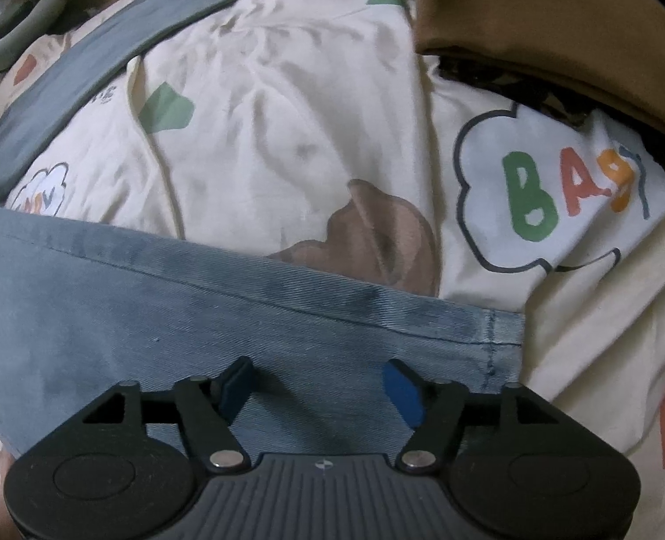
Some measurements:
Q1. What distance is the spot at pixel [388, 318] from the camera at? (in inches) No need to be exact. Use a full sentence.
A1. The distance between the lens and the spot at pixel [388, 318] is 6 inches.

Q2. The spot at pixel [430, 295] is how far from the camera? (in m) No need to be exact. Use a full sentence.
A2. The distance from the camera to the spot at pixel [430, 295] is 0.14 meters.

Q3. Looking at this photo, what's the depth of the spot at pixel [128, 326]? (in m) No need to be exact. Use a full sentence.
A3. The range from the camera to the spot at pixel [128, 326] is 0.17 meters.

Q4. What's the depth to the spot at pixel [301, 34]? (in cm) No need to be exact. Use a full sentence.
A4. Along the camera's viewing axis, the spot at pixel [301, 34] is 20 centimeters out.

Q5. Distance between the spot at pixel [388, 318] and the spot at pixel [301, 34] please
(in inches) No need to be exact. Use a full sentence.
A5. From the spot at pixel [388, 318] to the spot at pixel [301, 34] it is 8 inches.

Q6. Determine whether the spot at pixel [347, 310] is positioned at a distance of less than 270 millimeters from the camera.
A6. yep

